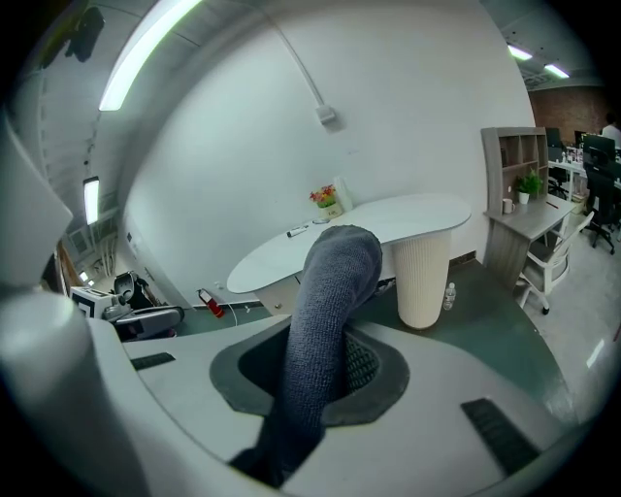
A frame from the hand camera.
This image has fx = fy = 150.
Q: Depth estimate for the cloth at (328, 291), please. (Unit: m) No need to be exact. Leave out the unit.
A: 0.08
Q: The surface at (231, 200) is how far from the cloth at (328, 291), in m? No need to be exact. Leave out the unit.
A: 1.22
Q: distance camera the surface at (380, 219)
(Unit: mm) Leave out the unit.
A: 597
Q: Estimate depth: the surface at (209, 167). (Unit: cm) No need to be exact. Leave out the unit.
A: 93
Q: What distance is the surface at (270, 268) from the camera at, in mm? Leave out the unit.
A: 626
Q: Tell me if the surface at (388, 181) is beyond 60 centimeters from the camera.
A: Yes
